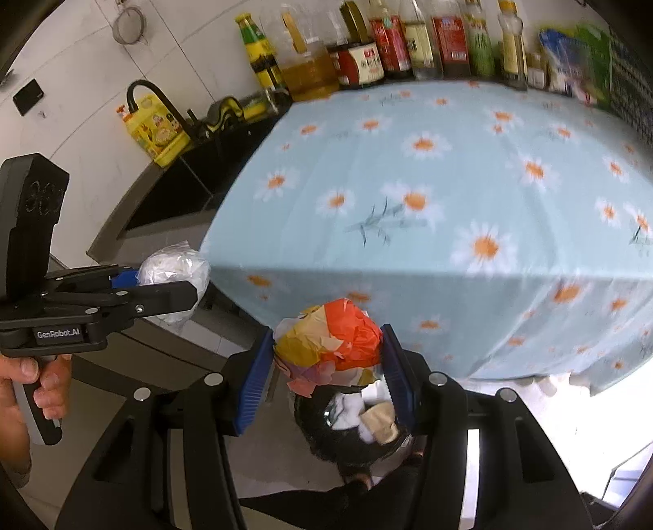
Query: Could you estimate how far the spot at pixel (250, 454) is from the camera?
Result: 87.2 centimeters
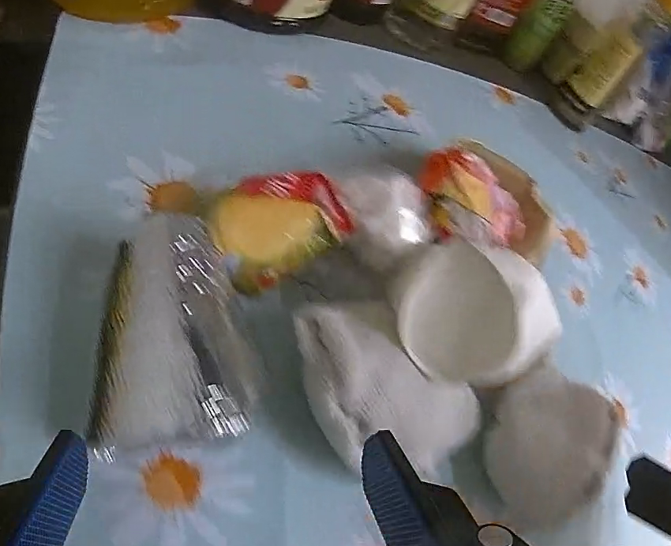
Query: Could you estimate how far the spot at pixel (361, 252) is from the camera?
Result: 23.1 centimeters
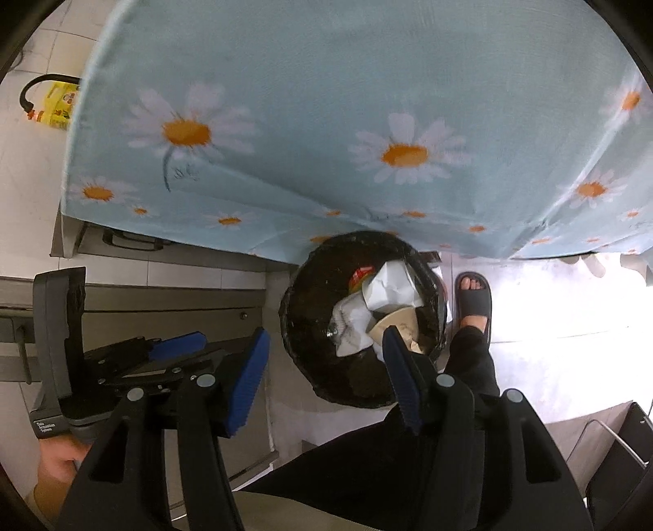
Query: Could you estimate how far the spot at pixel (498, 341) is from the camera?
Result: 64.9 centimeters
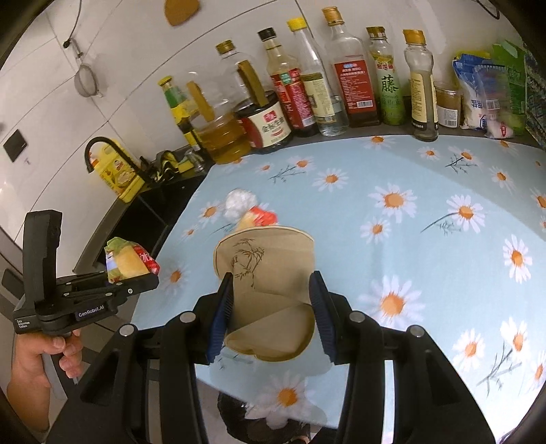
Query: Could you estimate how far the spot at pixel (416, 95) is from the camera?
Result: 22.2 centimeters
